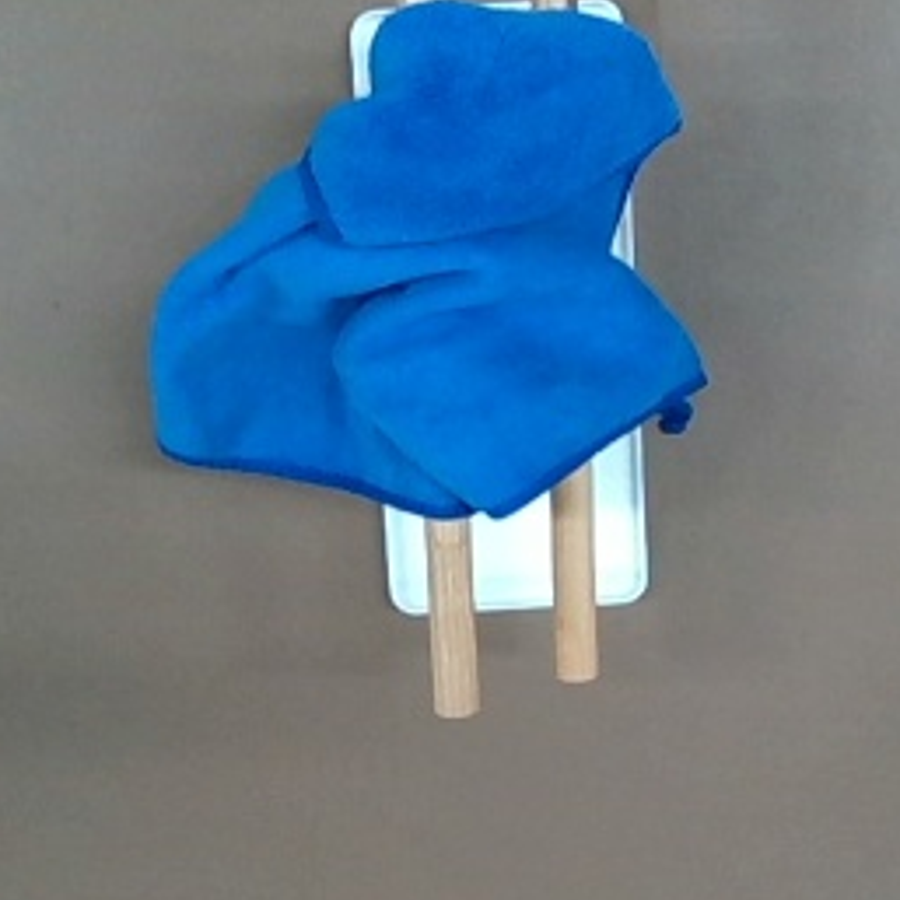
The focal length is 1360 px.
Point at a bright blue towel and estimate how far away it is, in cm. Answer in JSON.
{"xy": [428, 306], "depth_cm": 40.4}
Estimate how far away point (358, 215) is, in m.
0.39
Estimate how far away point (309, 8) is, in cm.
52.6
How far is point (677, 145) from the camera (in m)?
0.53
